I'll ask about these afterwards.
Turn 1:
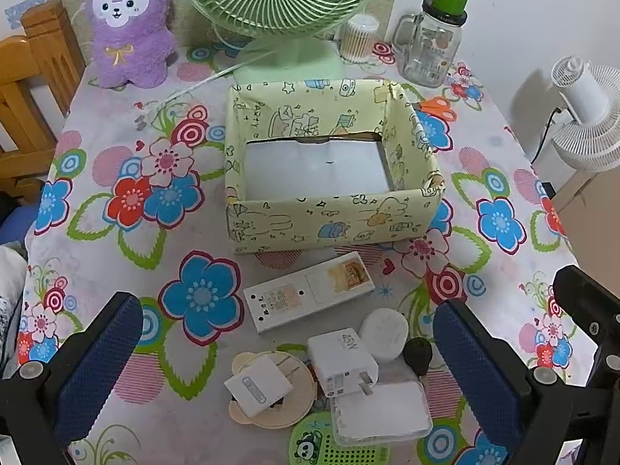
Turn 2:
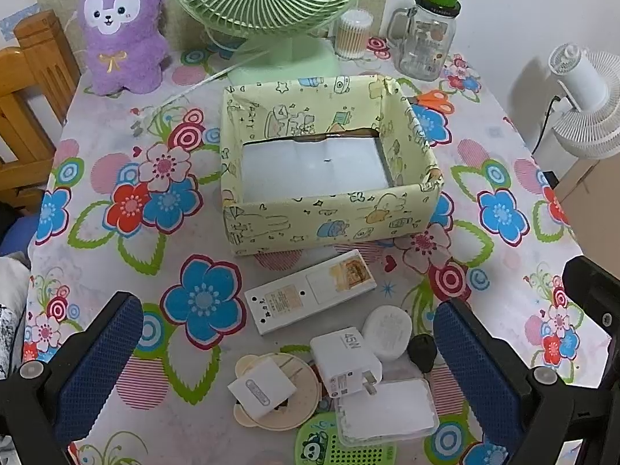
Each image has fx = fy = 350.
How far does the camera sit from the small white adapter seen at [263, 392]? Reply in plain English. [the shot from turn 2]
Estimated at 25.8 cm.

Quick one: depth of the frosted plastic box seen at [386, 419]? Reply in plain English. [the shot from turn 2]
I'd estimate 23.8 cm.

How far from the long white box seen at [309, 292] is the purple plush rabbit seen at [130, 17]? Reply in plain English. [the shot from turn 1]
About 42.5 cm, straight-line.

